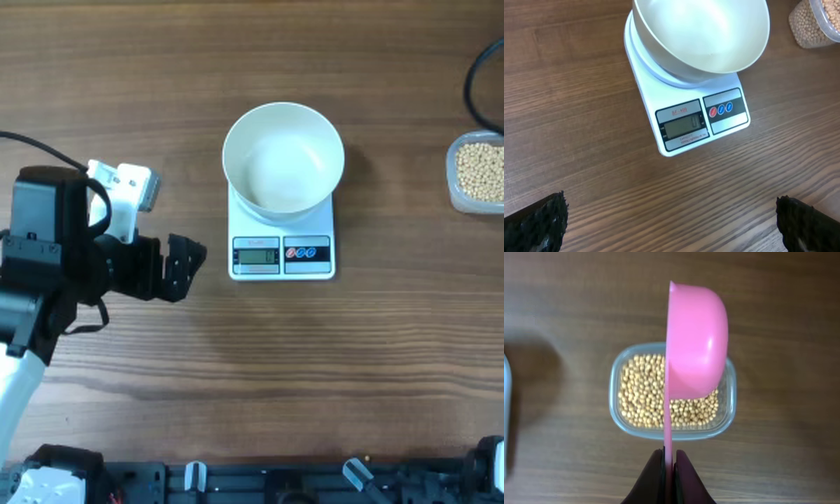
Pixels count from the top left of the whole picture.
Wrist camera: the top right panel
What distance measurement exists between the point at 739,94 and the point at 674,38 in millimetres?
127

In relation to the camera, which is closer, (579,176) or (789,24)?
(579,176)

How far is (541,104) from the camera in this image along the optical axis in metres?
0.268

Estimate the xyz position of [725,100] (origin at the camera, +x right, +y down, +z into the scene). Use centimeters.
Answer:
(7.8, -3.7, 32.9)

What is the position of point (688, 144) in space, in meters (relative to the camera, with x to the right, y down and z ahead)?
(0.022, 0.025, 0.302)

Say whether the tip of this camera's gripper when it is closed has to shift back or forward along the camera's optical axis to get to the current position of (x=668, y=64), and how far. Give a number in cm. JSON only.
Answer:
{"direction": "forward", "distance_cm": 14.5}

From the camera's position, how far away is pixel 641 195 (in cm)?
28.5

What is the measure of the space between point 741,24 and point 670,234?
29.0 cm

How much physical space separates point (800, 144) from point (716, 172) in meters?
0.175

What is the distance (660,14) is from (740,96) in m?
0.161

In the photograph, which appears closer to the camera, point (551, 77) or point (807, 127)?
point (551, 77)

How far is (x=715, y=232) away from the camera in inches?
12.16

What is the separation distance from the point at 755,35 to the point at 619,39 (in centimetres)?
18.0

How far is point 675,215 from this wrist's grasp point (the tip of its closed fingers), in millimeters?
216

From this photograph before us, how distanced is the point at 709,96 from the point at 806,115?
0.211 m

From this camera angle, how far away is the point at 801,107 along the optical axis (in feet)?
1.328

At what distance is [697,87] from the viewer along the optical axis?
1.025 feet

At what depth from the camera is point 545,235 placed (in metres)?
0.083

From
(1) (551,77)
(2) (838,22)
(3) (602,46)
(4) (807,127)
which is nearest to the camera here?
(1) (551,77)

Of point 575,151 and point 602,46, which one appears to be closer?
point 575,151

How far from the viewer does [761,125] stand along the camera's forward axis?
368 mm

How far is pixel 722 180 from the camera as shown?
1.070 feet

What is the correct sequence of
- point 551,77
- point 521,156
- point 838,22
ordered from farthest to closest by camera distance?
point 838,22 > point 551,77 > point 521,156

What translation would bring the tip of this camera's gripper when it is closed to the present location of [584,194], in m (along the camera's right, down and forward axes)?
(-0.103, 0.046, 0.169)

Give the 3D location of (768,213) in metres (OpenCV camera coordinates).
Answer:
(0.148, 0.134, 0.342)

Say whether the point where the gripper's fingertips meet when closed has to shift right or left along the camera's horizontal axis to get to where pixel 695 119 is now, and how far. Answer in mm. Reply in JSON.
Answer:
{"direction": "right", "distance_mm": 31}

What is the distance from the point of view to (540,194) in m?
0.250
